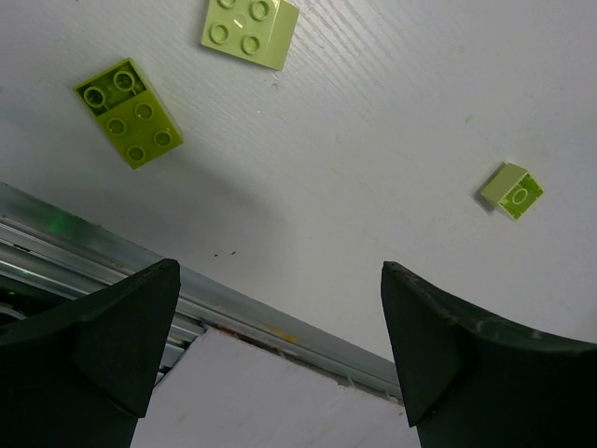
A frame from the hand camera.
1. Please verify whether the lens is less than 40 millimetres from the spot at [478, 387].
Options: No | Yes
No
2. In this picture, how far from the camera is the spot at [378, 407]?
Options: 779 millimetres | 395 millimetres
395 millimetres
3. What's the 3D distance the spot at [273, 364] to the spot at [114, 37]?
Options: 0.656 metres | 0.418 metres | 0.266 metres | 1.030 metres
0.266 metres
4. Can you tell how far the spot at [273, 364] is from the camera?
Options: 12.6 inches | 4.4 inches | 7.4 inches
12.6 inches
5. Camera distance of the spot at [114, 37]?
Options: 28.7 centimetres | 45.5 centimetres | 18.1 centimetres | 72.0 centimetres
18.1 centimetres
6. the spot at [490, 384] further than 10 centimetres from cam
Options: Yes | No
No
